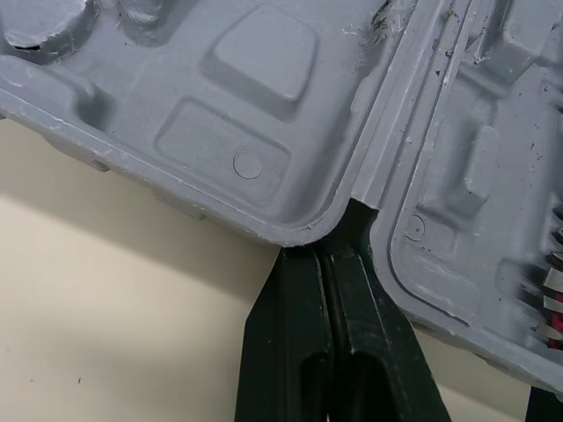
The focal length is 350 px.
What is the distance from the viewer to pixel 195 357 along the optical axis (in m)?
0.085

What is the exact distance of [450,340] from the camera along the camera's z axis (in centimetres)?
8.4

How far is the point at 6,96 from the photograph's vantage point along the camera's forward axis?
6.5 centimetres

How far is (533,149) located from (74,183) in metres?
0.146

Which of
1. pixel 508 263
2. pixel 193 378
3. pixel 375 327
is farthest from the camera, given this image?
pixel 508 263

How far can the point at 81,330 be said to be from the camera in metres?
0.081

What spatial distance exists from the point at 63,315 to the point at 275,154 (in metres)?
0.066

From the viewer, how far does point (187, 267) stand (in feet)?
0.293

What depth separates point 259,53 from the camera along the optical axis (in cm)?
9.8

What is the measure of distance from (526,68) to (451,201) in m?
0.058

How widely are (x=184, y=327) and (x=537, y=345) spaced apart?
0.097 metres

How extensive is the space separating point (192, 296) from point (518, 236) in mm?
103

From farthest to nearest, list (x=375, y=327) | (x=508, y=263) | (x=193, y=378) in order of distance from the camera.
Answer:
(x=508, y=263), (x=193, y=378), (x=375, y=327)

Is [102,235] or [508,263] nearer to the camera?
[102,235]

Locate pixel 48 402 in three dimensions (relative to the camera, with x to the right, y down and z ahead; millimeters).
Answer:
(-52, 42, 76)

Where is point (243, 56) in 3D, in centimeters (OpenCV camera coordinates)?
(-1.1, -4.4, 9.6)

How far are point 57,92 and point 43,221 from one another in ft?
0.106

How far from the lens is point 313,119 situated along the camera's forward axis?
0.329 ft

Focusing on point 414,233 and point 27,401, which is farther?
point 414,233

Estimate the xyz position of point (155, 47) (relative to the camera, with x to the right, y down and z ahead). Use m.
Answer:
(-0.035, -0.045, 0.092)

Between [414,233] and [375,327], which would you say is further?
[414,233]

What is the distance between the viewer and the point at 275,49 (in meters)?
0.100

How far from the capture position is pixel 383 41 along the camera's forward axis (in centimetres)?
9.8
